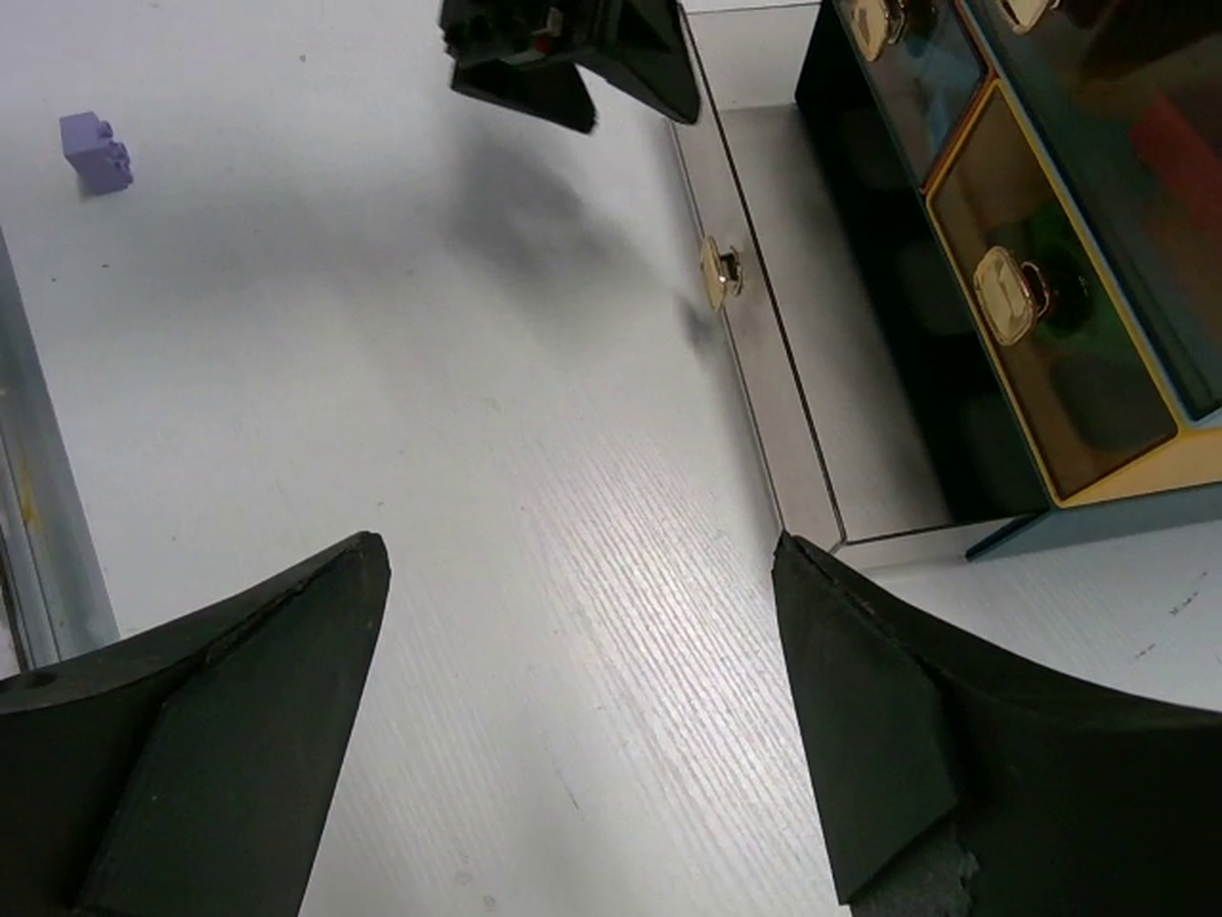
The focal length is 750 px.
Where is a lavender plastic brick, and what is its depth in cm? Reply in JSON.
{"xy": [96, 153], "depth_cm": 43.3}
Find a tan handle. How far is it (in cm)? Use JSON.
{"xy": [722, 268], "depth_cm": 38.5}
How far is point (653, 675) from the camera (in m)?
0.352
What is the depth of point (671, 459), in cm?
39.7
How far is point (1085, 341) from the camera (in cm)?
27.3
